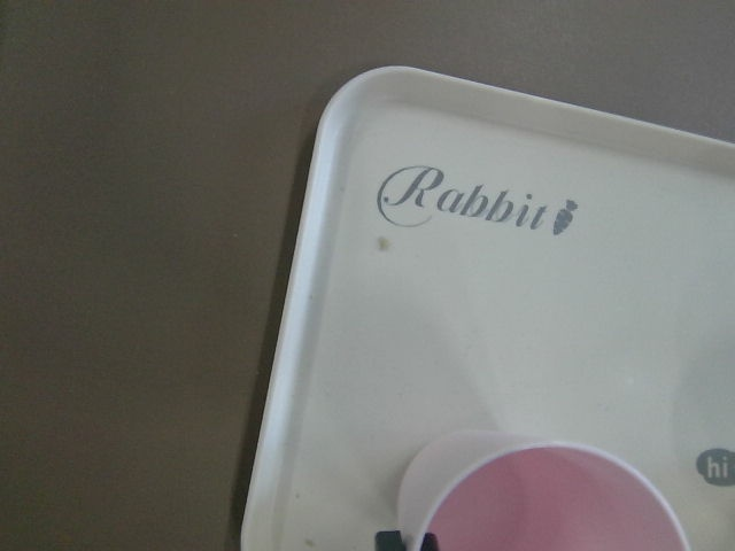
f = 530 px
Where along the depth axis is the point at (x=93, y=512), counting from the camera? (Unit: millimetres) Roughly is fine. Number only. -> 201
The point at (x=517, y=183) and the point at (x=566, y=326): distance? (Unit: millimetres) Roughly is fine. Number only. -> 66
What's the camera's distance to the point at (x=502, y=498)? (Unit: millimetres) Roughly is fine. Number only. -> 218
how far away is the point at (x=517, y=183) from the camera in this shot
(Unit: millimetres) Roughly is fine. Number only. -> 233
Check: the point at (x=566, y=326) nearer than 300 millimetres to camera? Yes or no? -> yes
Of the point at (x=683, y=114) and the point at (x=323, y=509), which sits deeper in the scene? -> point at (x=683, y=114)
